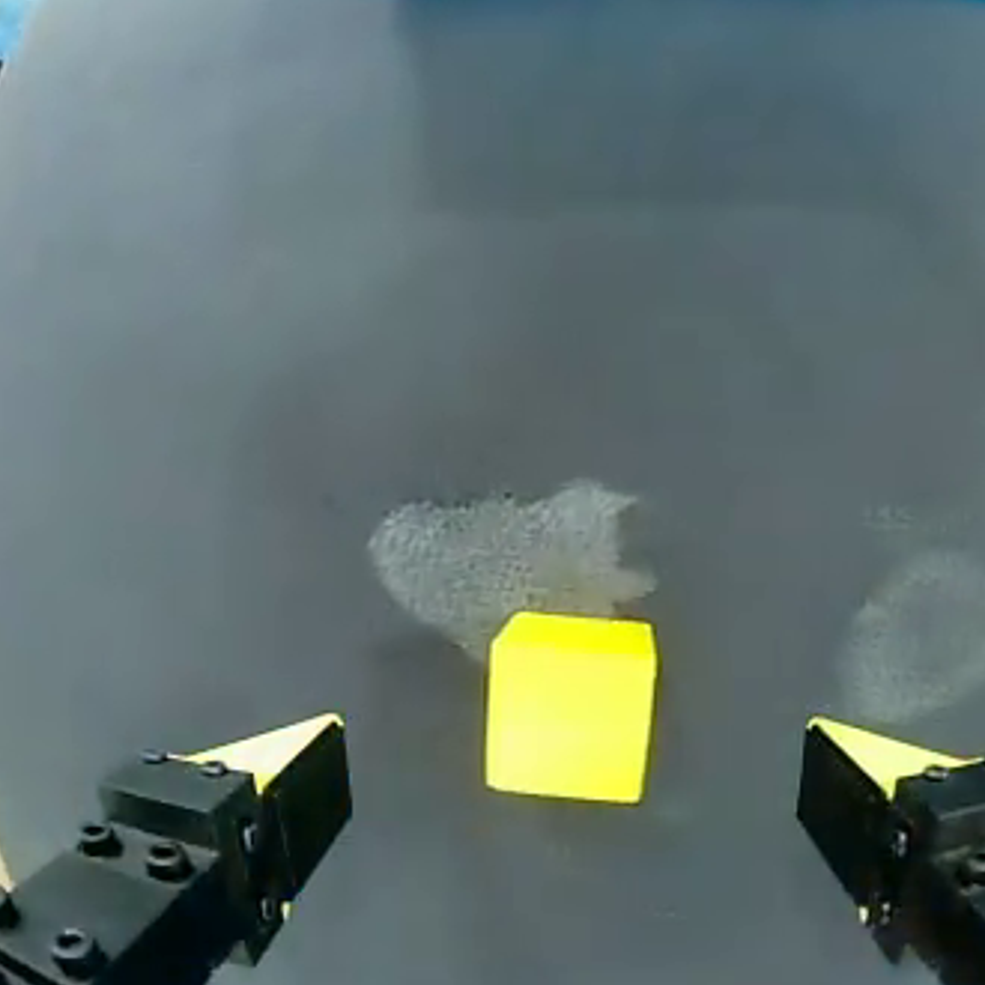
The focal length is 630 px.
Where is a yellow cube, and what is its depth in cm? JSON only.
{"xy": [574, 679], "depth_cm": 11.1}
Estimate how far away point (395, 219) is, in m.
0.141
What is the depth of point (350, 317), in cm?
14.2
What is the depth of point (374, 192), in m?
0.142
